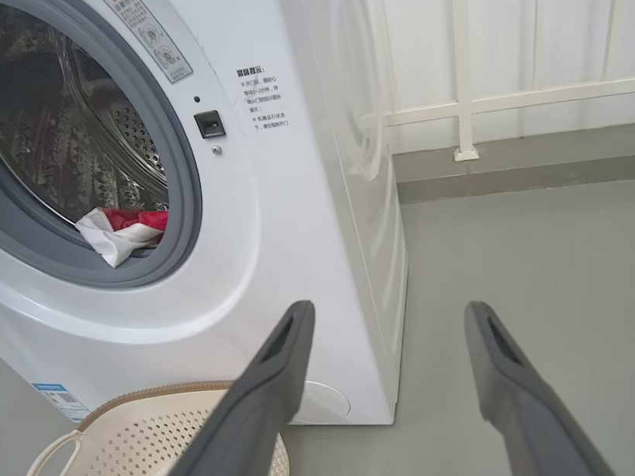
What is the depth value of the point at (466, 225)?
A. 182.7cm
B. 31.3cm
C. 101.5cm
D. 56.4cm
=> C.
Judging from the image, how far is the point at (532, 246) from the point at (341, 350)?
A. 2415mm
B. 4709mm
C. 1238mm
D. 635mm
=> D.
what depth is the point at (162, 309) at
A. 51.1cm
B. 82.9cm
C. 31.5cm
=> A.
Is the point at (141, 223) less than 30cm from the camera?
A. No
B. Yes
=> A.
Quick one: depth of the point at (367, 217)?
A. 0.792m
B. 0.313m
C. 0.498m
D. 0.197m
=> C.
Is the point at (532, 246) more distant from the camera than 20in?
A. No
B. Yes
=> B.
